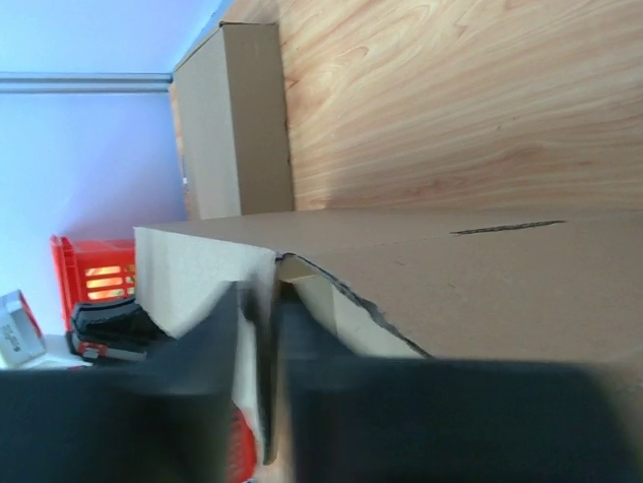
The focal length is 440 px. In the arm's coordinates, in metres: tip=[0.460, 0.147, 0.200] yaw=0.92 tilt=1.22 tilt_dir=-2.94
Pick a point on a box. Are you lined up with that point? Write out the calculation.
Box: at (231, 101)
Where the gripper would land if it went straight down: (566, 236)
Error right in the picture ≈ -0.297 m
Error up in the picture ≈ 0.089 m
Picture right, in the arm's axes = (cos(yaw), sin(yaw)) = (cos(0.92), sin(0.92)) = (0.606, 0.796)
Picture up, in the arm's axes = (-sin(yaw), cos(yaw)) = (-0.796, 0.606)
Move = error right × picture right + error up × picture up = -0.297 × (0.606, 0.796) + 0.089 × (-0.796, 0.606) = (-0.251, -0.182) m
Target = tip + move = (0.460, 0.147) + (-0.251, -0.182) = (0.209, -0.035) m
Distance to move = √((-0.251)² + (-0.182)²) = 0.310 m
Lined up (within 0.02 m)? 0.310 ≥ 0.02, so no
